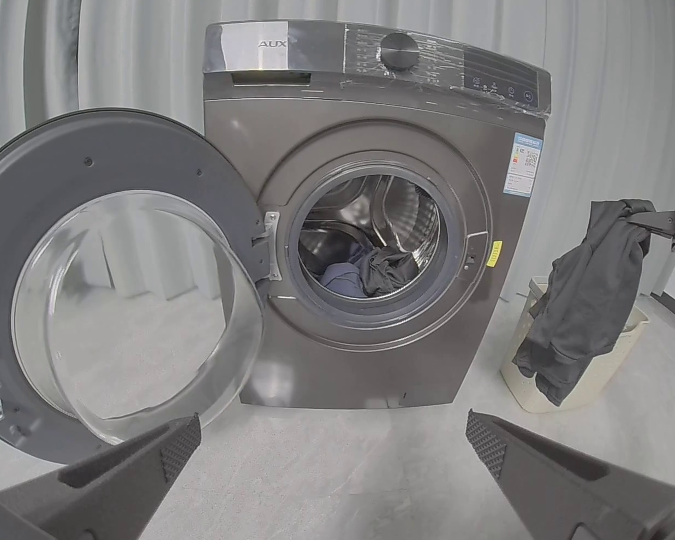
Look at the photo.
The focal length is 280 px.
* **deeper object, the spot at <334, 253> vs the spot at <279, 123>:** the spot at <334, 253>
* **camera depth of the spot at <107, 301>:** 103.9 cm
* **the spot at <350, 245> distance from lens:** 86.2 cm
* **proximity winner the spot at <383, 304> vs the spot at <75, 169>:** the spot at <75, 169>
